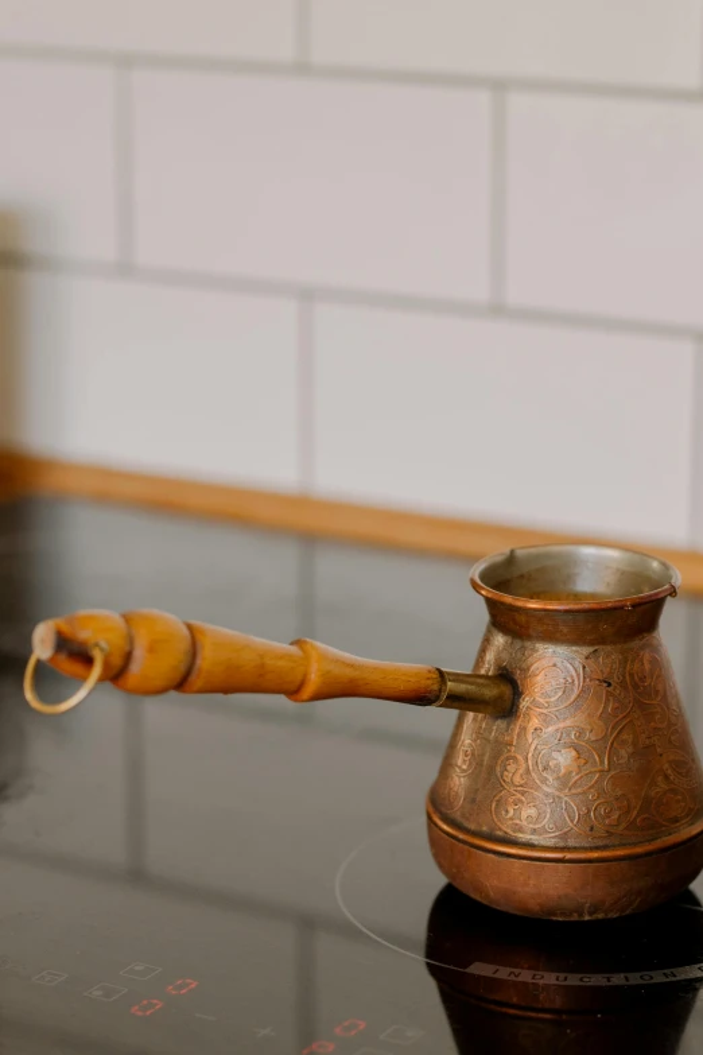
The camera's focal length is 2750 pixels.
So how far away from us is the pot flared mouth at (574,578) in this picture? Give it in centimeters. ~90 centimeters.
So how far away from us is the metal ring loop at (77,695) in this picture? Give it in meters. ~0.76 meters.
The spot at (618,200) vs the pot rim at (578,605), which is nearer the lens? The pot rim at (578,605).
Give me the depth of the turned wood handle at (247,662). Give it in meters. ~0.78 meters.
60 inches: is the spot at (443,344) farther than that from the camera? No.
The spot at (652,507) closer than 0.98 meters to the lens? No.
